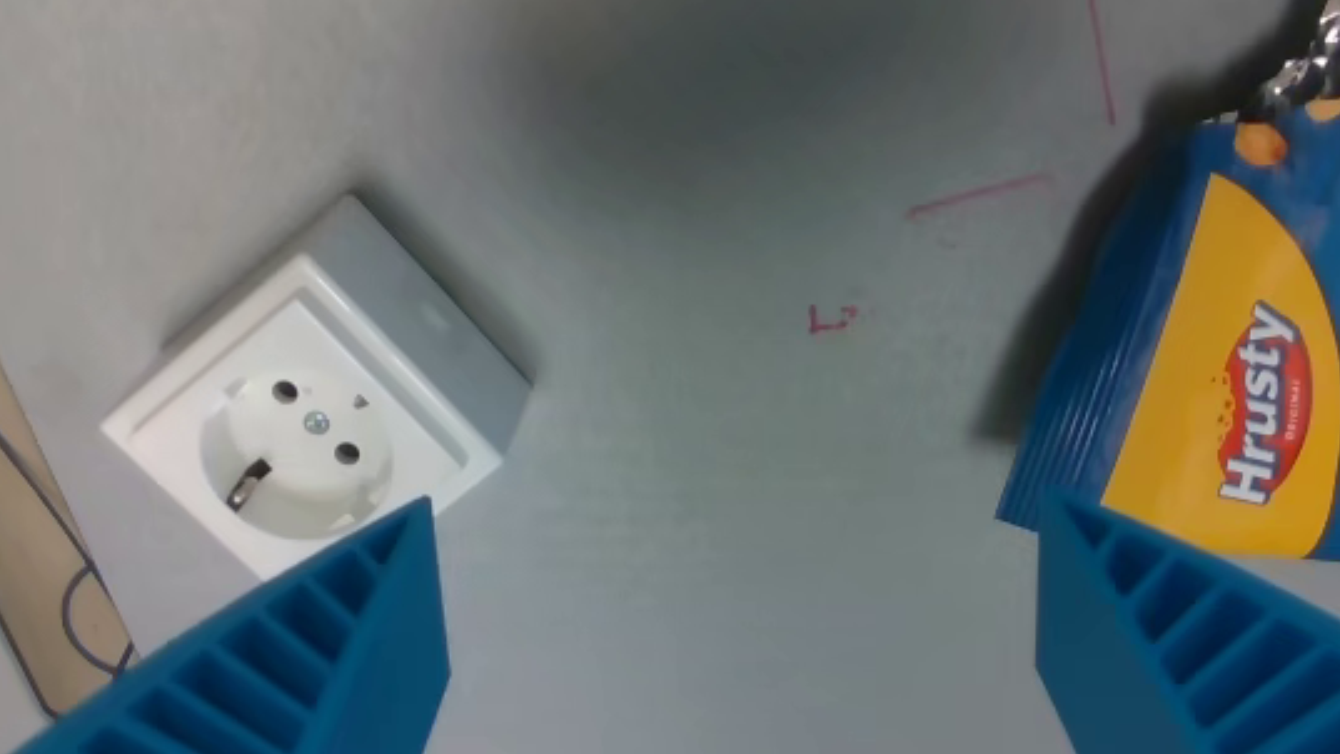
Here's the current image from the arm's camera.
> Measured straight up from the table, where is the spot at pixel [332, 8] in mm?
0
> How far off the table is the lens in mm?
346
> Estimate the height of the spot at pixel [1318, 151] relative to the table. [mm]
28
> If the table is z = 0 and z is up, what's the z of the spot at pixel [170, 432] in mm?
50
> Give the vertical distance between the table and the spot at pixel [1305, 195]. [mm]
29
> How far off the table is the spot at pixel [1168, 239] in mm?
31
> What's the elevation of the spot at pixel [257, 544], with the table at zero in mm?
50
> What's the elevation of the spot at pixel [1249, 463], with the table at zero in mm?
33
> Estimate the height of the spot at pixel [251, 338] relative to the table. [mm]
50
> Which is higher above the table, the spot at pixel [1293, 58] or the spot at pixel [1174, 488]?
spot at pixel [1174, 488]
